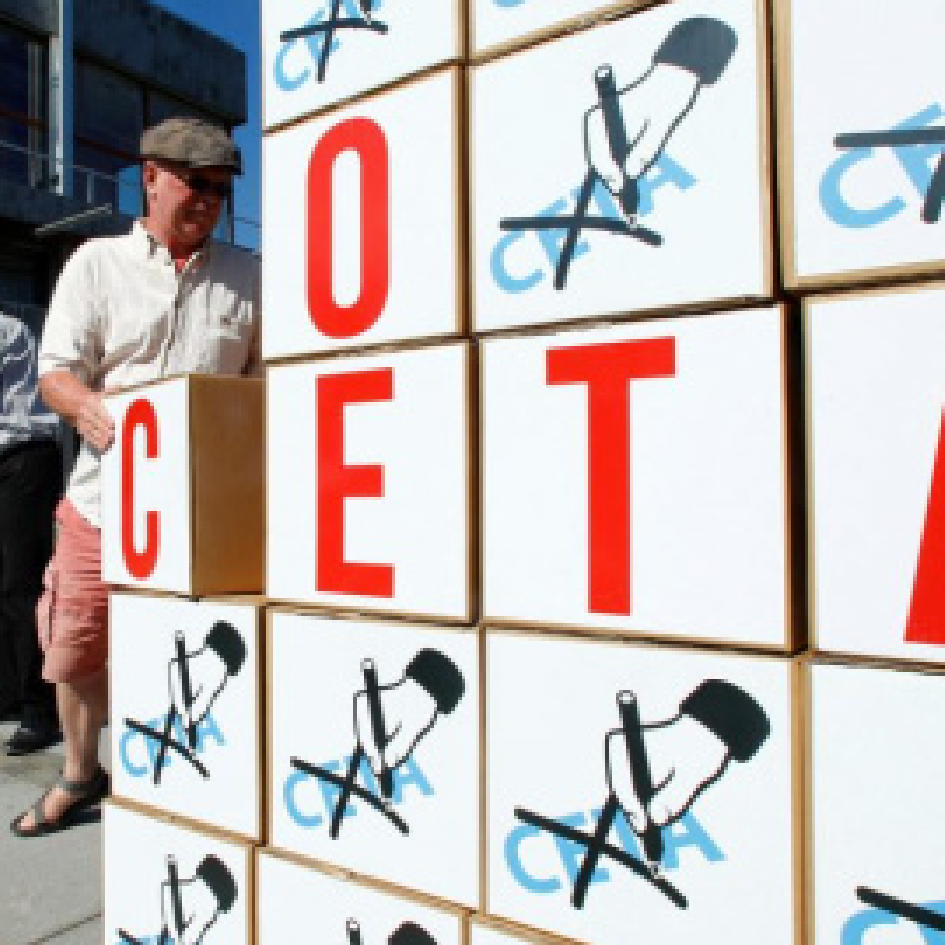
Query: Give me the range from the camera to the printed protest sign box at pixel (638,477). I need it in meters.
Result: The distance from the camera to the printed protest sign box at pixel (638,477) is 1.49 metres.
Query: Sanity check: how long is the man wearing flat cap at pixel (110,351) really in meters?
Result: Along its longest axis, the man wearing flat cap at pixel (110,351) measures 1.72 metres.
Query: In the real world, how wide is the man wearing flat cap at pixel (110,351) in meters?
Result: In reality, the man wearing flat cap at pixel (110,351) is 0.51 metres wide.
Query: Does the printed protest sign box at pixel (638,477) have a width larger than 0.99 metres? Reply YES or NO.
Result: NO
